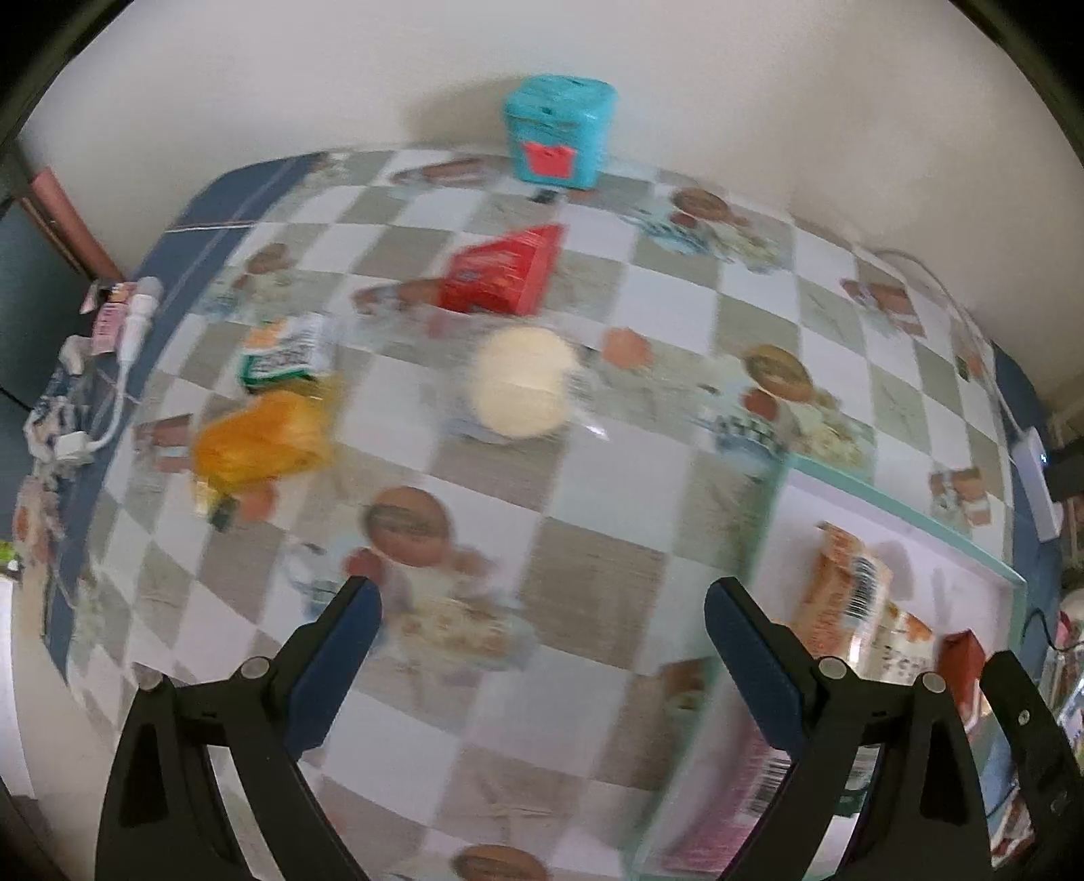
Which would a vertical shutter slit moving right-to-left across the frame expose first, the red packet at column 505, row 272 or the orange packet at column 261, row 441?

The red packet.

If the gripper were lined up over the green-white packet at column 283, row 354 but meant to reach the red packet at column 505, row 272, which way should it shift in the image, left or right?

Right.

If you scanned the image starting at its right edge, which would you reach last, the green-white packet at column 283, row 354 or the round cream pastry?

The green-white packet.

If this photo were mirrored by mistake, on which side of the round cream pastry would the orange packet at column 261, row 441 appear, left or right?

Right.

